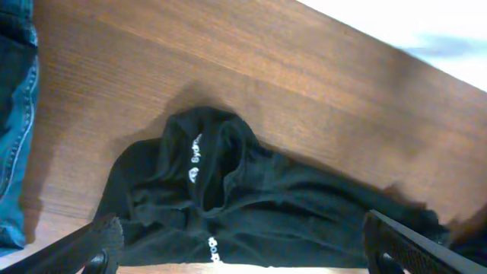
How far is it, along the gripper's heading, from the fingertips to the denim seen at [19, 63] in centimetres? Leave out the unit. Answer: 17.4
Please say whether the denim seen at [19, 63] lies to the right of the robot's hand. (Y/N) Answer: N.
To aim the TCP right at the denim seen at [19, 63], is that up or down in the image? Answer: up
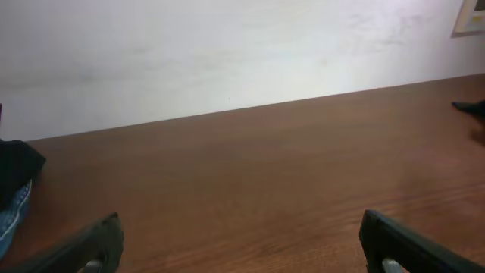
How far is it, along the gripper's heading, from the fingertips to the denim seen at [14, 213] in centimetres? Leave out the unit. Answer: 16.4
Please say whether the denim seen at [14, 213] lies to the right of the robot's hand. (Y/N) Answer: N.
